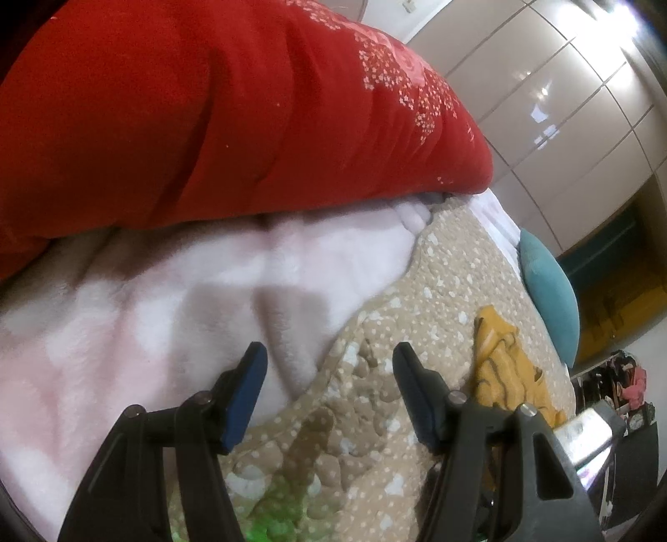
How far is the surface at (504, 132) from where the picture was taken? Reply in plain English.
That's 1.368 metres.
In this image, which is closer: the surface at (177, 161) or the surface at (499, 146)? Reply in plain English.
The surface at (177, 161), it seems.
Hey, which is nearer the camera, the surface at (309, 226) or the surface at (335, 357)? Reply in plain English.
The surface at (335, 357) is closer.
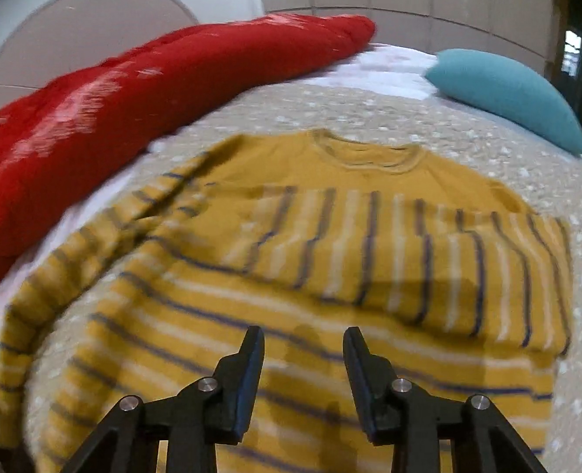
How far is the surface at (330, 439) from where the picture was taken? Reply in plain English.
That's 0.118 metres.
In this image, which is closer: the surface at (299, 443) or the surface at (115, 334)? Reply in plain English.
The surface at (299, 443), it seems.
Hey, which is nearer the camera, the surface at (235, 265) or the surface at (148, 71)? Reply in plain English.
The surface at (235, 265) is closer.
